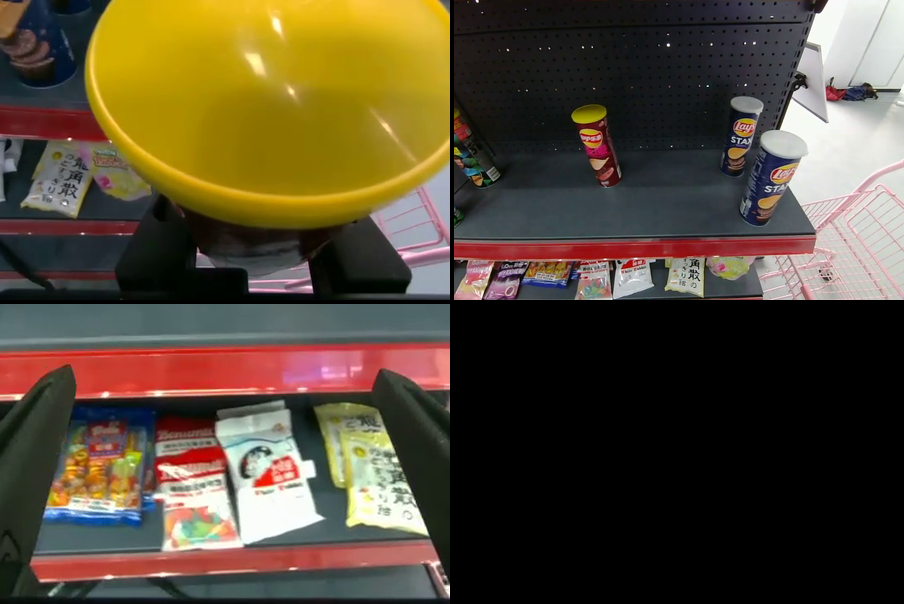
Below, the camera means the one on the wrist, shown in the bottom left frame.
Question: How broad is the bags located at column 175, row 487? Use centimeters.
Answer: 11.5

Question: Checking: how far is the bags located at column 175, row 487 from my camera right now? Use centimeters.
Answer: 63.2

